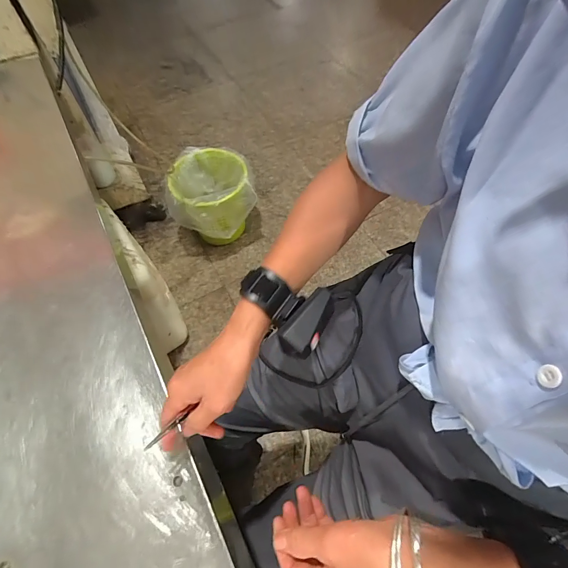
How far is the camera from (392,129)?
289mm

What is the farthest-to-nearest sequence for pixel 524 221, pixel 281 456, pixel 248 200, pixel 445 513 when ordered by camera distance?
pixel 248 200
pixel 281 456
pixel 445 513
pixel 524 221

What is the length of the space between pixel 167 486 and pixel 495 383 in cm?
32.9

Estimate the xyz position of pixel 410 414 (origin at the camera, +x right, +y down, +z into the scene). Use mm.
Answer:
(119, 124, 330)

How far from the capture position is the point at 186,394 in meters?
0.322

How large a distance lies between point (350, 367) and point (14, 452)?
39.0 cm

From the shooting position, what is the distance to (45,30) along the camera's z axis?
0.720m

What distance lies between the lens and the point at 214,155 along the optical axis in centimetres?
118.4

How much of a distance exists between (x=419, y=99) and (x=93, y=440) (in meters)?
0.467

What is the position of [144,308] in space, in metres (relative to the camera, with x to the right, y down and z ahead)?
(-0.344, 0.061, 0.861)

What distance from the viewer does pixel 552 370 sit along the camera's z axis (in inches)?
7.46

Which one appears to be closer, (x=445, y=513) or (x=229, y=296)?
(x=445, y=513)

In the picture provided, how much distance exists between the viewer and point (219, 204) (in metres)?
1.090

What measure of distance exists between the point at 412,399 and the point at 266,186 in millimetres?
1248

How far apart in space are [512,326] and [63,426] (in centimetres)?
45.6

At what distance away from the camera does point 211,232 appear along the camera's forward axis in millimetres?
1193

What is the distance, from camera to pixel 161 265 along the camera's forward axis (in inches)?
50.06

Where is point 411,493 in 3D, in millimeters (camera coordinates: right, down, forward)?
(132, 218, 362)

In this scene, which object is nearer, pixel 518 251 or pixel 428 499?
pixel 518 251

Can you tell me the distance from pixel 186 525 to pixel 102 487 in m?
0.099

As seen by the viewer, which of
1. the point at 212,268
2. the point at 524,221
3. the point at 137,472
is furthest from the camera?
the point at 212,268

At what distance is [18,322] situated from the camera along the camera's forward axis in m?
0.461

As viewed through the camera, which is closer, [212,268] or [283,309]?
[283,309]
